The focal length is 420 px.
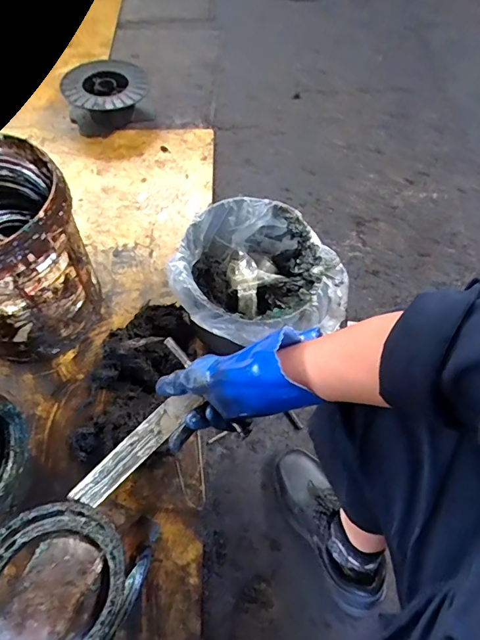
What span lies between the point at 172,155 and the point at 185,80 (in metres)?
0.363

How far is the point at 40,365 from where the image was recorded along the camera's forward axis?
0.875 m

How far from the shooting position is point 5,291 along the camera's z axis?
2.187ft

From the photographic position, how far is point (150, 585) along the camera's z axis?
688 millimetres

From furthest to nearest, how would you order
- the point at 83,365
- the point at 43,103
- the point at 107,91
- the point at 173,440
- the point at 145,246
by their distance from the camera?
the point at 43,103 → the point at 107,91 → the point at 145,246 → the point at 83,365 → the point at 173,440

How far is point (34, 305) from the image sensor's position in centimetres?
73.0

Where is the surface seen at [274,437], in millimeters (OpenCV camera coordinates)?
(68, 233, 826)

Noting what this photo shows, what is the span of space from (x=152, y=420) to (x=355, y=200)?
944 mm

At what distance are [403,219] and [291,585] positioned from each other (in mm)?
951

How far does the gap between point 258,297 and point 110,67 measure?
89.5cm

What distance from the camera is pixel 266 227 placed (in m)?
0.918

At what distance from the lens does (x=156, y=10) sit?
158.0 cm

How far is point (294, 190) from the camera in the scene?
1.193 meters

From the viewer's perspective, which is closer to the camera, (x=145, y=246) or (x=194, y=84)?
(x=145, y=246)

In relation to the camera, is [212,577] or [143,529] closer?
[143,529]

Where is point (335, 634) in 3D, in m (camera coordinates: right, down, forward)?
(0.150, 0.498, 0.661)

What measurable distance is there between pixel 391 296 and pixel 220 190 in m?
0.552

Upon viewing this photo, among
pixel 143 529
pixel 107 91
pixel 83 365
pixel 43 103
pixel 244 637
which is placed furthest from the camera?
pixel 43 103

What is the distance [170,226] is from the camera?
1087 mm

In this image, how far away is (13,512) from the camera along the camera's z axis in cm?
73.1

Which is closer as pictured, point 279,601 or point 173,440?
point 173,440

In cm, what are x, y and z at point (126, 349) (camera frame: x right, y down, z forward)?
(-22.0, 5.8, 80.9)

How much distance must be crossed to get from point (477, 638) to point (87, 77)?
4.701 feet
